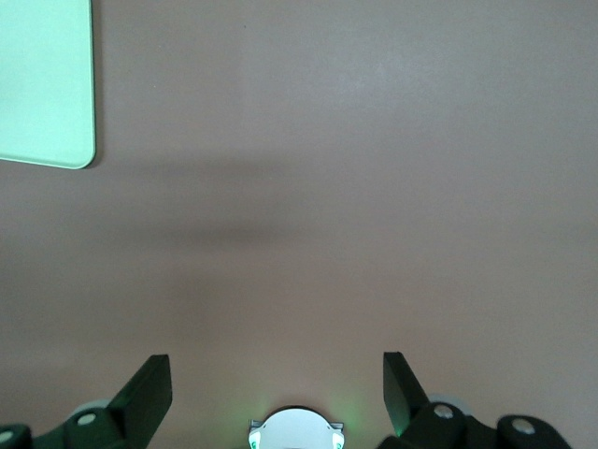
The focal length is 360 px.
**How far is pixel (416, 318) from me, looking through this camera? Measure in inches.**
Somewhere near 24.5 in.

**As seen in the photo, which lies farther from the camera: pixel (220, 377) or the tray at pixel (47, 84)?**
That's pixel (220, 377).

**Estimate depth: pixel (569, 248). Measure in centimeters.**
The depth is 58.1 cm.

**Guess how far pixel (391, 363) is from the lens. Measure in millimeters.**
Around 139 mm.

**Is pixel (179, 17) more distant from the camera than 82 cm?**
No.

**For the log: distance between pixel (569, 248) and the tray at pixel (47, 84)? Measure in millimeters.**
Roughly 844 mm in a straight line.

